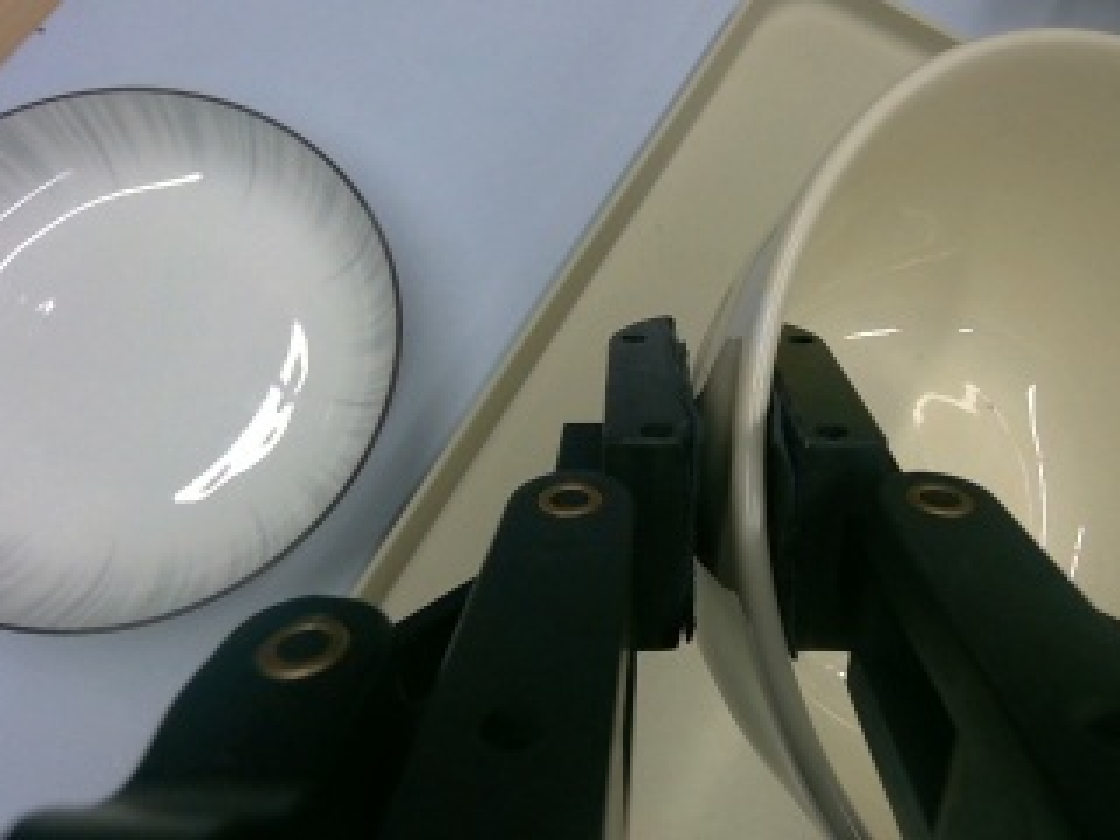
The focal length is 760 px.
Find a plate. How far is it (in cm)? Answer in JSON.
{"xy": [159, 306], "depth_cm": 26.7}
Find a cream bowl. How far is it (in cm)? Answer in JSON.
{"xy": [1072, 260], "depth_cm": 16.2}
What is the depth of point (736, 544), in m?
0.09
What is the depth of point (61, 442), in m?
0.26
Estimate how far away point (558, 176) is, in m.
0.30
